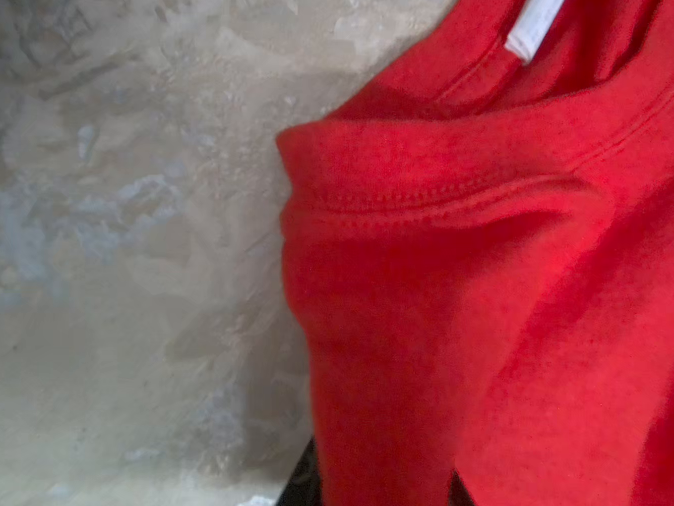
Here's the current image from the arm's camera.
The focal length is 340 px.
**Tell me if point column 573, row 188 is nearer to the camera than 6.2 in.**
Yes.

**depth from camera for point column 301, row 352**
Around 4 in.

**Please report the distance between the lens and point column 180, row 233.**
Around 4 in.

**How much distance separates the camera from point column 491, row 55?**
Around 4 in.

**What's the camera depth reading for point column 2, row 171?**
Around 4 in.

